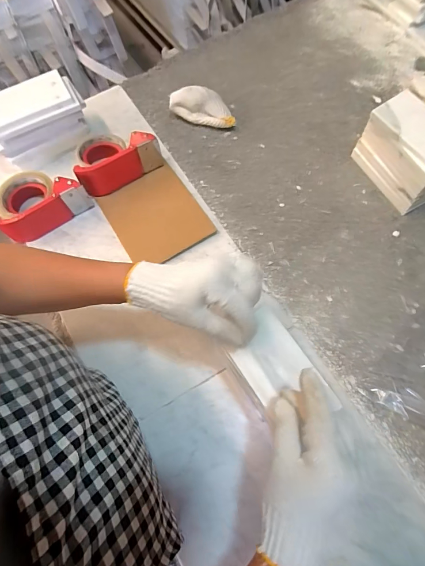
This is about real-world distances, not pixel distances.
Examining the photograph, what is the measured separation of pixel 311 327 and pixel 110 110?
1.917 ft

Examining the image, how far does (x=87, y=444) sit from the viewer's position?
20.9 cm

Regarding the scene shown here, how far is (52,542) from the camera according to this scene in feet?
0.502

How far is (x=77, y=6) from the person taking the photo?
1276 millimetres

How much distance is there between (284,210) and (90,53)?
1.173 meters

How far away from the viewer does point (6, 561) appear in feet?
0.446

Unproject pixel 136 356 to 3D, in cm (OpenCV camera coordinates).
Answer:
(-11.5, 11.2, 47.3)

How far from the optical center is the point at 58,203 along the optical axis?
1.785 feet

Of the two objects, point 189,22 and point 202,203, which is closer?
point 202,203

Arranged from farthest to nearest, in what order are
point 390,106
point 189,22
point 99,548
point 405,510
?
1. point 189,22
2. point 390,106
3. point 405,510
4. point 99,548

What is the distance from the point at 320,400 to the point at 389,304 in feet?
1.033

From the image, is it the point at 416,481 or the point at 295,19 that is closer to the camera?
the point at 416,481

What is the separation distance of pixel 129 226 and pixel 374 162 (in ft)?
1.473

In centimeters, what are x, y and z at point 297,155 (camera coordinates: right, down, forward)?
(15.9, -23.6, 63.1)

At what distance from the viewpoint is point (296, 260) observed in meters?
0.546

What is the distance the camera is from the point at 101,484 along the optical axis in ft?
0.642

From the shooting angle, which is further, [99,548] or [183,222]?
[183,222]

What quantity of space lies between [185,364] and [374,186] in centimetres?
46.3

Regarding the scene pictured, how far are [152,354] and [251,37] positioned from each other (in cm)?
71.4

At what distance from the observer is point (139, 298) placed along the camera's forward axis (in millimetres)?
338

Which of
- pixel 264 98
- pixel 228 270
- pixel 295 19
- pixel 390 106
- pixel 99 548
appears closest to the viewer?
pixel 99 548

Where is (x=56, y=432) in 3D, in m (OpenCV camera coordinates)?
(-0.101, 0.097, 0.198)

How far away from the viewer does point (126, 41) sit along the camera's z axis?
6.761ft
